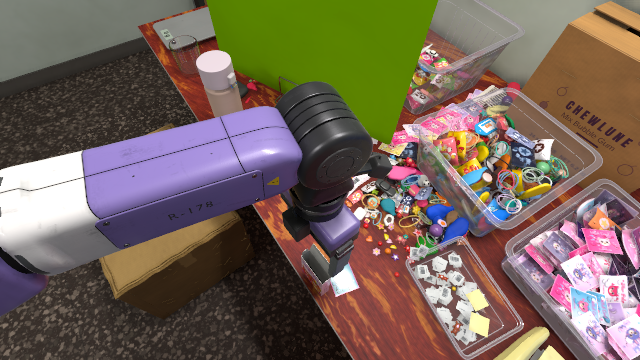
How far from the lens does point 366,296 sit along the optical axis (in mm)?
650

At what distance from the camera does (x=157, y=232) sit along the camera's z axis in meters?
0.244

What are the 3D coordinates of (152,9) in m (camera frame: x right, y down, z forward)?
(-1.074, -1.093, 2.069)

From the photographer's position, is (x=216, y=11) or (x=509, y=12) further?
(x=509, y=12)

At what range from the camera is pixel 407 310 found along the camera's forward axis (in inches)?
25.09

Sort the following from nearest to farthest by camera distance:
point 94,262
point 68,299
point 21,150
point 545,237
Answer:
1. point 545,237
2. point 68,299
3. point 94,262
4. point 21,150

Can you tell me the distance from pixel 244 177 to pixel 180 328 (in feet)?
4.256

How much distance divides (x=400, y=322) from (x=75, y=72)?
2439mm

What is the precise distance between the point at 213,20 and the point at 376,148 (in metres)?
0.567

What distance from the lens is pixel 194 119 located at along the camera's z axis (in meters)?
1.882

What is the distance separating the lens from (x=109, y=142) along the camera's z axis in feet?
5.823

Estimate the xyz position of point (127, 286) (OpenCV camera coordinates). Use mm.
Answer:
(-589, 326, 989)

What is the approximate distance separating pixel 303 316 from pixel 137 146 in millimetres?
1232

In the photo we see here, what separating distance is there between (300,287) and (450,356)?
0.859 meters

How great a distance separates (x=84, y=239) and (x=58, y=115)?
218.4 cm

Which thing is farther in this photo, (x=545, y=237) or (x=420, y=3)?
(x=545, y=237)

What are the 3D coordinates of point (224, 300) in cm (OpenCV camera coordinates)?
(-39.7, 50.1, 134.3)

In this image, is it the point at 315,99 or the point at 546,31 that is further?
the point at 546,31

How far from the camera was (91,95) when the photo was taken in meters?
1.966

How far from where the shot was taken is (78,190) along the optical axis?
0.208m

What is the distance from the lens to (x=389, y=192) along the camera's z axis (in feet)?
2.489

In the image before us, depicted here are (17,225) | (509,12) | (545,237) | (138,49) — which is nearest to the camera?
(17,225)

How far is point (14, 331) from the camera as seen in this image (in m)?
1.260
